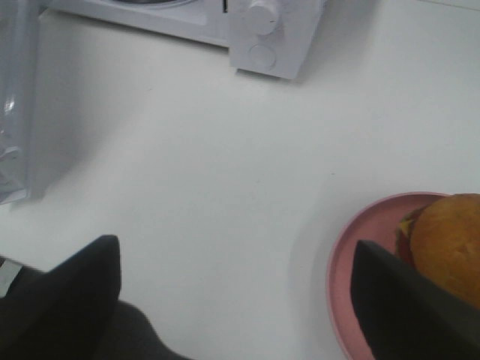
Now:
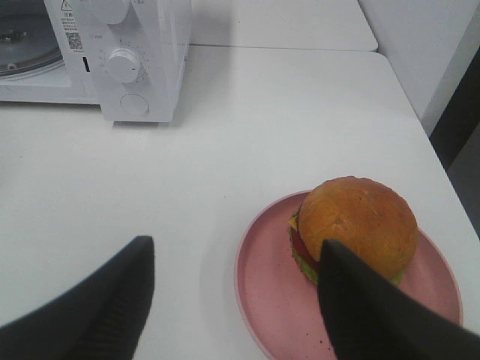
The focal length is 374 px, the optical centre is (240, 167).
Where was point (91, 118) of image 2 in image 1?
[217, 59]
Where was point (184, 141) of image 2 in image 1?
[303, 102]
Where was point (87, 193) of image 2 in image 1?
[203, 137]
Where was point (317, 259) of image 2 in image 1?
[425, 278]
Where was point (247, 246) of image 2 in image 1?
[347, 235]
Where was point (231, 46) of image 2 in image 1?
out of view
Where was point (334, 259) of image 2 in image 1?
on the gripper
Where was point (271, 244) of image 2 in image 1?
[373, 238]
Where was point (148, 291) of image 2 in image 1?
on the gripper
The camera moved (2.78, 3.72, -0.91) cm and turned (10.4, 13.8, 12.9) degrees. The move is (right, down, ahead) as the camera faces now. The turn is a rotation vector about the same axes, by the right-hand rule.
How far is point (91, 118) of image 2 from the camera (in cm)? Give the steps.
Same point in image 1: (217, 59)
Lens distortion: small
Corrected for the turn = (217, 59) rotated by (-10.4, -13.8, -12.9) degrees = (109, 144)
Parallax in y = 144 - 118 = 26 px
Pixels from centre = 144 - 167 = -23 px
Depth = (focal length × move down - pixels from centre × move ahead) / parallax = (374 × 3.72 - (-23) × (-0.91)) / 26 = (1391.28 - 20.93) / 26 = 1370.35 / 26 = 52.7 cm
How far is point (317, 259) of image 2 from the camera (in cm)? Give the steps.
Same point in image 1: (425, 278)
Lens distortion: small
Corrected for the turn = (425, 278) rotated by (-10.4, -13.8, -12.9) degrees = (357, 308)
Parallax in y = 308 - 259 = 49 px
Pixels from centre = 308 - 167 = 141 px
Depth = (focal length × move down - pixels from centre × move ahead) / parallax = (374 × 3.72 - 141 × (-0.91)) / 49 = (1391.28 - (-128.31)) / 49 = 1519.59 / 49 = 31.0 cm
